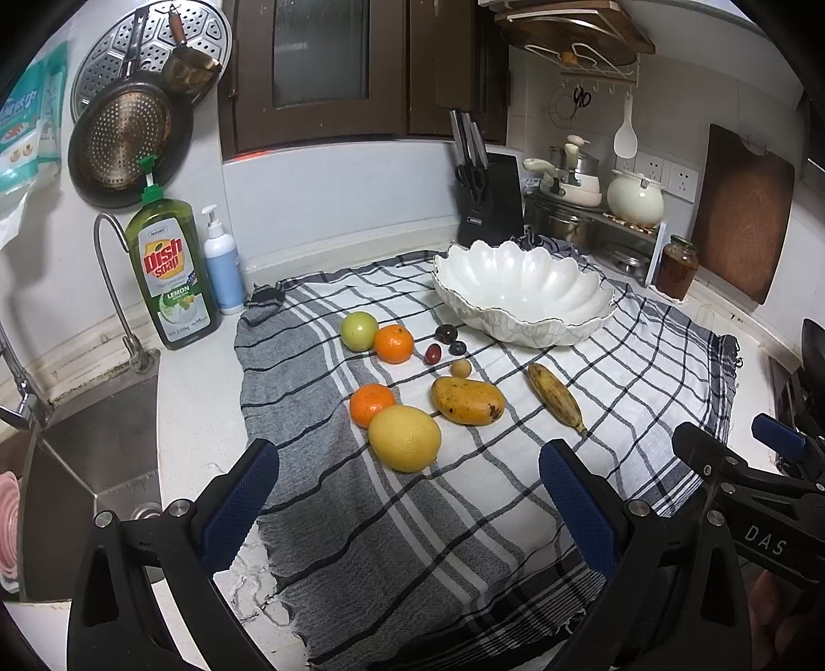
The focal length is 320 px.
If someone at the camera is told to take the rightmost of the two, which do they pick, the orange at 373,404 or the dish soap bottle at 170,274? The orange
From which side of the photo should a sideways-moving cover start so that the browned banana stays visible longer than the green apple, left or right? Left
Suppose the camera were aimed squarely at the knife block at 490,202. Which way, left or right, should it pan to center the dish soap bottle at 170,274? Left
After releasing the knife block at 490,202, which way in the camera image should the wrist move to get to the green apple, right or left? Left
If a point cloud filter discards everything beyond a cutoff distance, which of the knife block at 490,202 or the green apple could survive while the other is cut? The green apple
